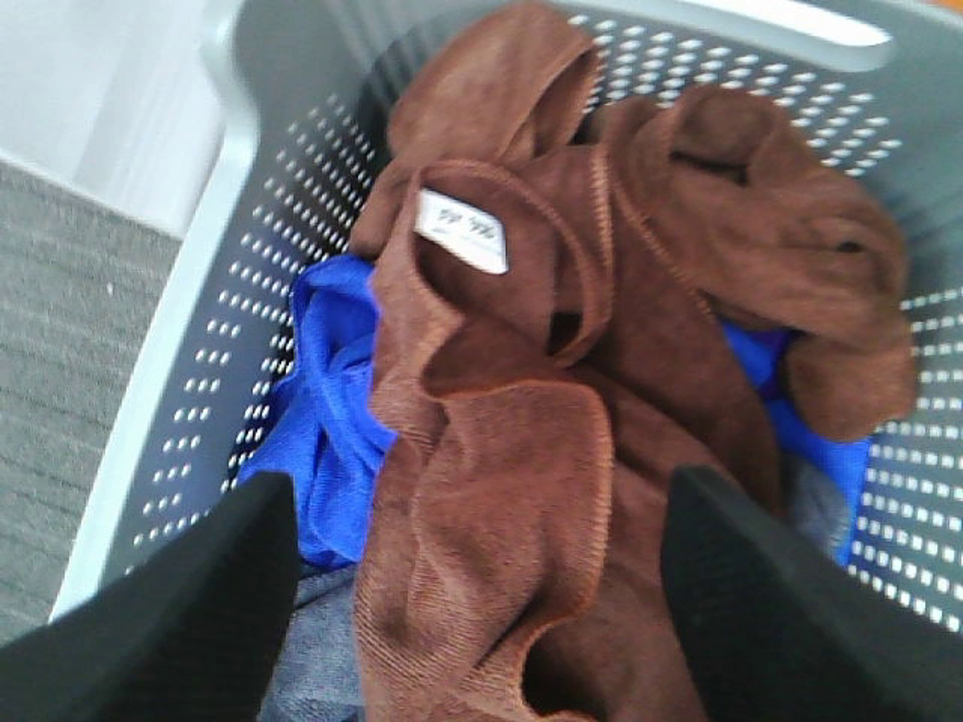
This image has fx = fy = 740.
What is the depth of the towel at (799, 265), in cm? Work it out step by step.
Physical size ≈ 14.5 cm
Opposite edges: (665, 111), (913, 395)
Size in the image = √((913 - 665)² + (395 - 111)²) = 377 px
Distance = focal length · physical size / size in the image = 740 · 14.5 / 377 = 28.5 cm
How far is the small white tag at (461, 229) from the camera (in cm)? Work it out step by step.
Physical size ≈ 3.2 cm
Opposite edges: (418, 208), (504, 251)
Size in the image = √((504 - 418)² + (251 - 208)²) = 96 px
Distance = focal length · physical size / size in the image = 740 · 3.2 / 96 = 24.7 cm
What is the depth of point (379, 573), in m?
0.264
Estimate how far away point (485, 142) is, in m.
0.277
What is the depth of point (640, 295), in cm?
29.9
